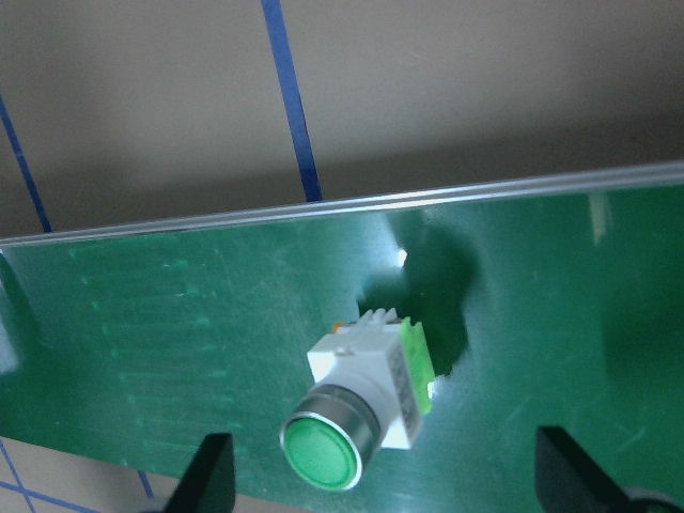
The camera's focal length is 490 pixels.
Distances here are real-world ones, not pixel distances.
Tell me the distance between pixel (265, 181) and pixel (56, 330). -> 15.2 cm
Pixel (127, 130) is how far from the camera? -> 31.1 cm
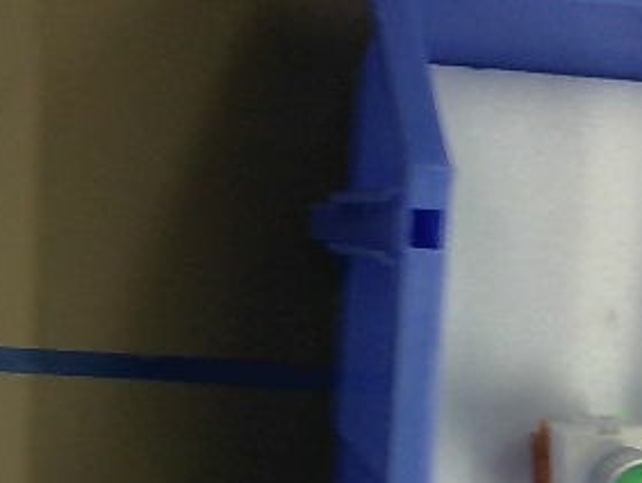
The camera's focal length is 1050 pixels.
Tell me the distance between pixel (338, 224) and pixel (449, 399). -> 9.4 cm
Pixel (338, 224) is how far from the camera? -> 37.1 cm
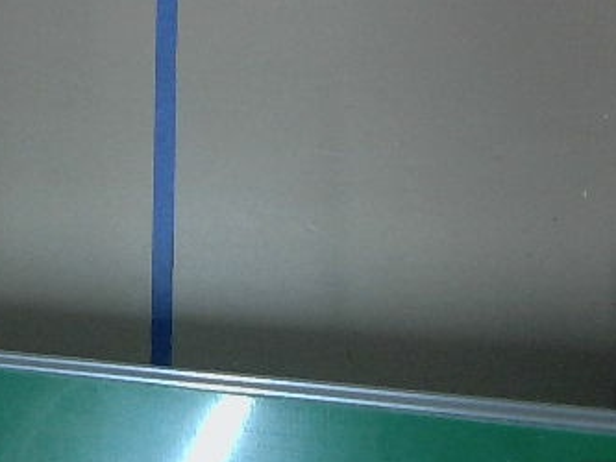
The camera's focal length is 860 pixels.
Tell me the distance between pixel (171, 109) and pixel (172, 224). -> 5.0 cm
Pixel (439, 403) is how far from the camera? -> 28.2 cm
